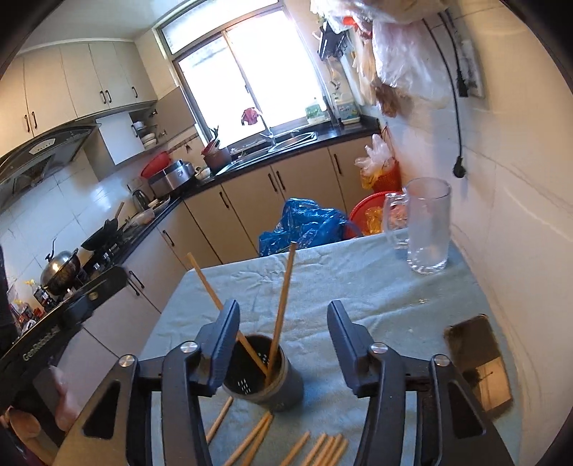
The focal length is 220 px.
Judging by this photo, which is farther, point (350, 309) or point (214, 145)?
point (214, 145)

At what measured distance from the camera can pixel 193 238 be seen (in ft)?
5.13

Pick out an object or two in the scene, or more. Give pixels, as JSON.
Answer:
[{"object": "loose chopsticks", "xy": [322, 449]}]

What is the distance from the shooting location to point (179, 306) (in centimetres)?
51.3

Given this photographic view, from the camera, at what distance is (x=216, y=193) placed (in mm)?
1449

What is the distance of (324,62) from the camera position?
119.7cm

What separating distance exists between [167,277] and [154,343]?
921mm

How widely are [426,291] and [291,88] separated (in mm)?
1809

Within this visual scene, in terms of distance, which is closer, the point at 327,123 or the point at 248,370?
the point at 248,370

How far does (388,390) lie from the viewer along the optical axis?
54 mm

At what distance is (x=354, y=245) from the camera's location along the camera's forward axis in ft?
1.52

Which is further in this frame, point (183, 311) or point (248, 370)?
point (183, 311)

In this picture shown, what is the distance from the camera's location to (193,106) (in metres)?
1.61

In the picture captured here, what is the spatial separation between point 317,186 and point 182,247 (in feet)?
3.27

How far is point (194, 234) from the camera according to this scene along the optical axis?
1.59m

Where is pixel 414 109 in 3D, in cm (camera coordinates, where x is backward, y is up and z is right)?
(-52.8, 46.4, 44.2)

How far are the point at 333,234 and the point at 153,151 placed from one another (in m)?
2.03

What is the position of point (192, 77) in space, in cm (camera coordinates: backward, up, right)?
(-144.9, 157.1, -83.2)
